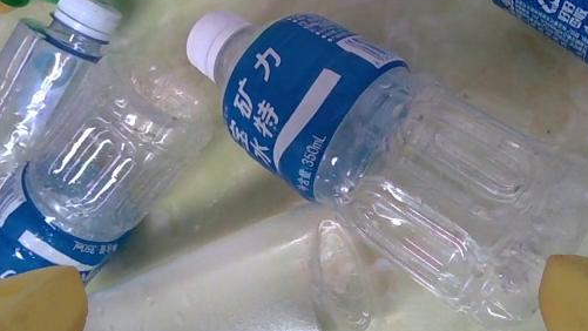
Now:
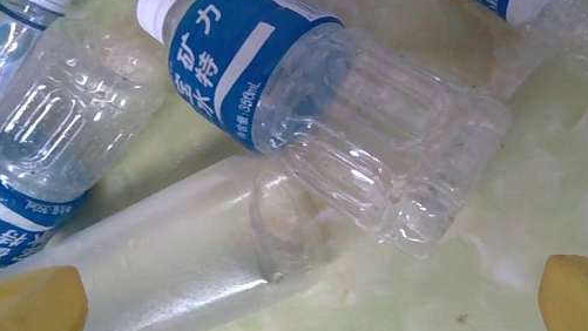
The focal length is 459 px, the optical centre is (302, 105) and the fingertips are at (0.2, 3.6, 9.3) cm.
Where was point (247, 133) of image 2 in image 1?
[308, 186]
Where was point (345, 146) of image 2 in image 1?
[422, 211]
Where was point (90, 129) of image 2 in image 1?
[140, 171]
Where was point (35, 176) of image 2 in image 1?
[83, 218]
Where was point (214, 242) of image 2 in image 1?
[272, 301]
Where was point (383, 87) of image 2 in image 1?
[462, 146]
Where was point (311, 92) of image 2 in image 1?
[384, 150]
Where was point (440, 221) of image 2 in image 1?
[530, 298]
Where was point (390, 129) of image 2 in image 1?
[472, 194]
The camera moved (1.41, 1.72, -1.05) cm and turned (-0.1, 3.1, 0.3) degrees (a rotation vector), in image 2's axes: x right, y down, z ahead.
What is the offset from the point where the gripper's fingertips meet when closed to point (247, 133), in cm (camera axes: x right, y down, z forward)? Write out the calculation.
Match in image 1: (308, 186)
Lens distortion: small
Without the rotation = (308, 186) rotated by (0.1, -3.1, -0.3) degrees = (284, 185)
Parallax in y = 185 - 133 = 52 px
Pixels from centre = 185 - 105 = 80 px
Depth = (focal length * move down - pixels from centre * move ahead) / parallax = (459 * 1.72 - 80 * (-1.05)) / 52 = (789.48 - (-84)) / 52 = 873.48 / 52 = 16.8 cm
Right of the camera = (x - centre x) * depth / focal length = (247 - 302) * 16.8 / 459 = -2.0 cm
Down from the camera = (y - centre y) * depth / focal length = (133 - 105) * 16.8 / 459 = 1.0 cm
From the fingertips = (right, down, depth) - fingertips = (-2.0, 1.0, 16.8) - (0.2, 3.6, 9.3) = (-2.2, -2.6, 7.5) cm
Between the fingers? no
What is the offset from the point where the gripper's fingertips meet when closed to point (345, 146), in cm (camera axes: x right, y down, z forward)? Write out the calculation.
Match in image 1: (422, 211)
Lens distortion: small
Without the rotation = (422, 211) rotated by (0.1, -3.1, -0.3) degrees = (396, 208)
Parallax in y = 208 - 146 = 62 px
Pixels from centre = 208 - 105 = 103 px
Depth = (focal length * move down - pixels from centre * move ahead) / parallax = (459 * 1.72 - 103 * (-1.05)) / 62 = (789.48 - (-108.15)) / 62 = 897.63 / 62 = 14.5 cm
Right of the camera = (x - centre x) * depth / focal length = (345 - 302) * 14.5 / 459 = 1.4 cm
Down from the camera = (y - centre y) * depth / focal length = (146 - 105) * 14.5 / 459 = 1.3 cm
From the fingertips = (right, down, depth) - fingertips = (1.4, 1.3, 14.5) - (0.2, 3.6, 9.3) = (1.2, -2.3, 5.2) cm
Between the fingers? no
